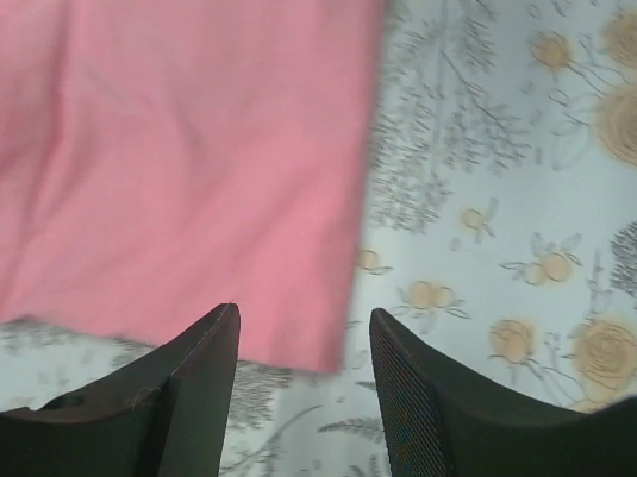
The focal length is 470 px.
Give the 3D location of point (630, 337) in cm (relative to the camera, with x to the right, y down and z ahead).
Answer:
(13.6, 4.3, 20.3)

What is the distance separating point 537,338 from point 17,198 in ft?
0.858

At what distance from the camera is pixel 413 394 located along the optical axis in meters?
0.086

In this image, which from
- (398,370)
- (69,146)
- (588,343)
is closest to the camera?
(398,370)

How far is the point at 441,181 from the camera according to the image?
0.224 meters

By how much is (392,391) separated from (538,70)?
7.49 inches

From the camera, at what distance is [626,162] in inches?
8.52

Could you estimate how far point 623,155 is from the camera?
21.7cm

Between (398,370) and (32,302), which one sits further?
(32,302)

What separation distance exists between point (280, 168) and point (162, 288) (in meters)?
0.079

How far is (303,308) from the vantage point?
0.210 meters

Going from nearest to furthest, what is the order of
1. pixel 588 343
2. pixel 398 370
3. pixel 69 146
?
pixel 398 370, pixel 588 343, pixel 69 146

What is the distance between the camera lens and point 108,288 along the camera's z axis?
0.216 m

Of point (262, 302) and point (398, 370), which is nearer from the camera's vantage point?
point (398, 370)

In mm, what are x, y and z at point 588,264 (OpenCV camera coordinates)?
(121, 12, 210)

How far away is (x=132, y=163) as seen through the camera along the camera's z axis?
0.227 metres

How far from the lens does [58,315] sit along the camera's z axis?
0.708ft

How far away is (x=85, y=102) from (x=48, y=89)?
24 mm

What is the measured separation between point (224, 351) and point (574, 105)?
0.653ft

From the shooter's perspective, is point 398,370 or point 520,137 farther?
point 520,137

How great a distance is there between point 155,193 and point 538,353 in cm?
19.2

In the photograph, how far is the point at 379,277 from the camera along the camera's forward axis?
21.9 cm

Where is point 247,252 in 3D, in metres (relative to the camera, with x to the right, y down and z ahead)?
(-0.034, 0.007, 0.221)
